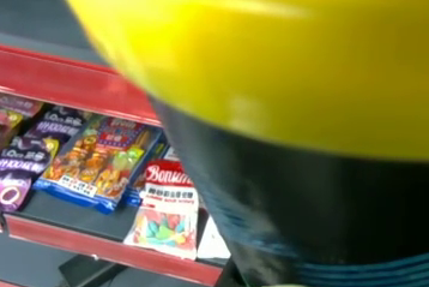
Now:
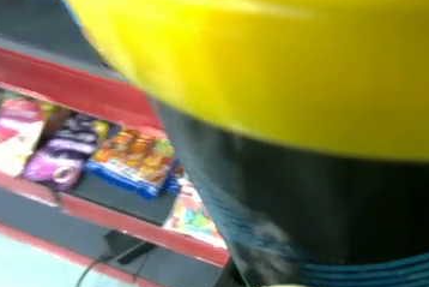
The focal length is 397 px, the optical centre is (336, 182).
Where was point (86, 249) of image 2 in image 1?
[38, 283]
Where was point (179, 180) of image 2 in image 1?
[139, 193]
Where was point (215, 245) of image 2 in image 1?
[182, 257]
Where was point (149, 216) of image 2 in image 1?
[107, 233]
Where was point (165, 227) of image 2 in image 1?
[126, 242]
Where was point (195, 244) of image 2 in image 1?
[161, 258]
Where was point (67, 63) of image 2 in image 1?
[7, 42]
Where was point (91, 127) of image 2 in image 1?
[40, 146]
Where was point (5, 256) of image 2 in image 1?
out of view
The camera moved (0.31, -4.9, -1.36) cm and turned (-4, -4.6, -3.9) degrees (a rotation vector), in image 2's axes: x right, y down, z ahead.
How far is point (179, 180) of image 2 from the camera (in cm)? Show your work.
In image 1: (139, 193)
Lens distortion: small
Corrected for the turn = (139, 193) rotated by (4, 4.6, 3.9) degrees = (178, 153)
Shift in y = 153 − 180 = -27 px
Pixels from centre = 153 − 182 = -29 px
Depth = (focal length × move down − pixels from centre × move ahead) / shift = (397 × (-4.9) − (-29) × (-1.36)) / (-27) = (-1945.3 − 39.44) / (-27) = -1984.74 / (-27) = 73.5 cm
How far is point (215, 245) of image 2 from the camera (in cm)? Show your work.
In image 1: (182, 257)
Lens distortion: small
Corrected for the turn = (182, 257) rotated by (4, 4.6, 3.9) degrees = (215, 218)
Shift in y = 218 − 245 = -27 px
Pixels from centre = 218 − 182 = 36 px
Depth = (focal length × move down − pixels from centre × move ahead) / shift = (397 × (-4.9) − 36 × (-1.36)) / (-27) = (-1945.3 − (-48.96)) / (-27) = -1896.34 / (-27) = 70.2 cm
